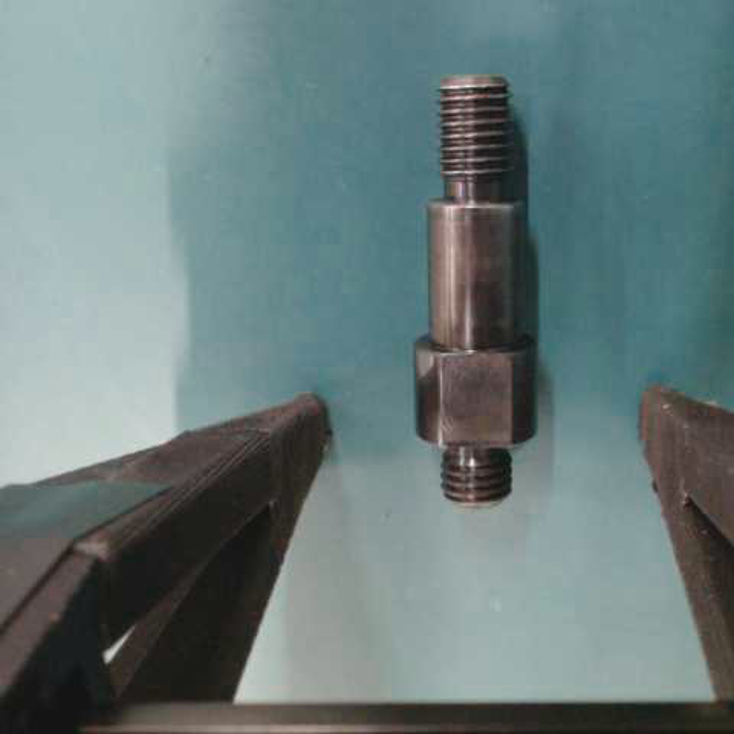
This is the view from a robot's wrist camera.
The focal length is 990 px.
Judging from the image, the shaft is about 6.6 centimetres long.
